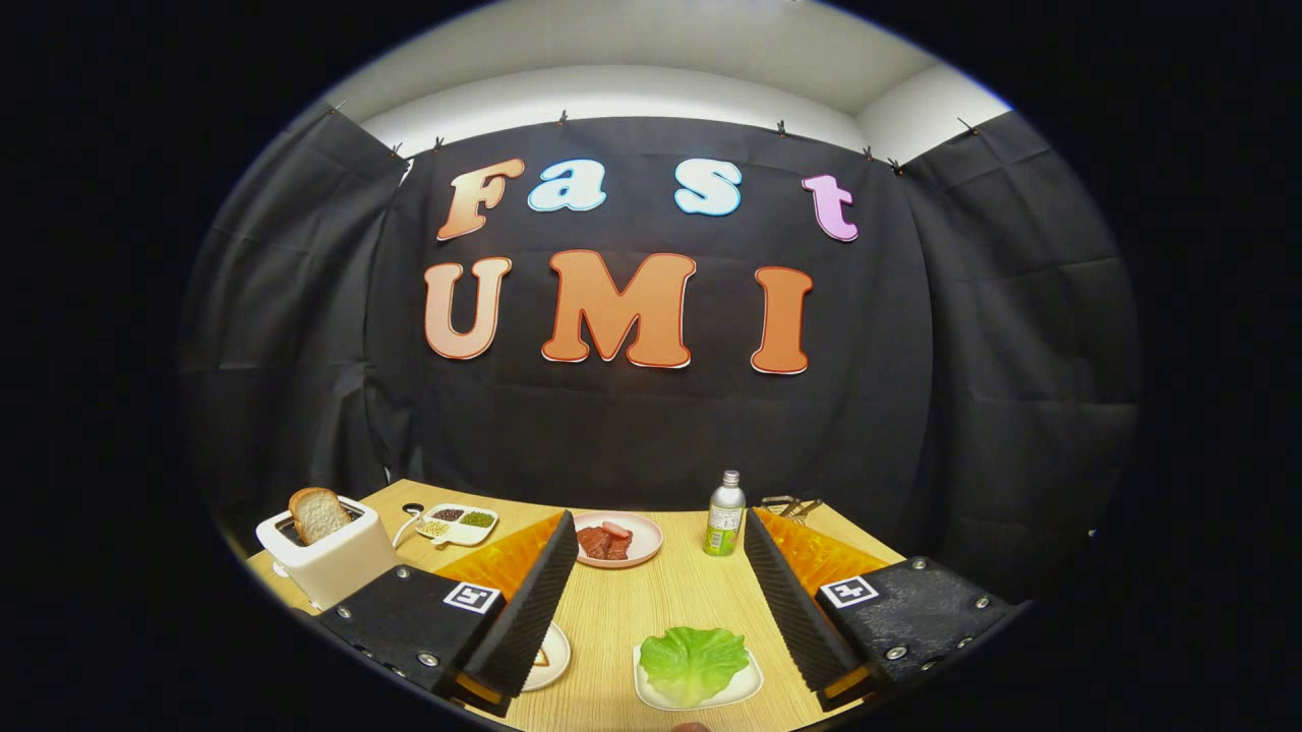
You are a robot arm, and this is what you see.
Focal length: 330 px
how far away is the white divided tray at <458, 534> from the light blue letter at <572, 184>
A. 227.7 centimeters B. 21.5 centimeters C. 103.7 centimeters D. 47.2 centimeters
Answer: C
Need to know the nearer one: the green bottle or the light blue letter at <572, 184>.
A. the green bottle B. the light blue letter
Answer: A
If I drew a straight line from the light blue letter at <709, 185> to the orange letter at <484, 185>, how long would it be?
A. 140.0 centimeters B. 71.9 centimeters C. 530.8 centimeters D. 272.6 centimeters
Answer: B
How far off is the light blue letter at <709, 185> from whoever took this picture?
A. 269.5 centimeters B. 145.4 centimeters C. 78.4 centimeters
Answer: C
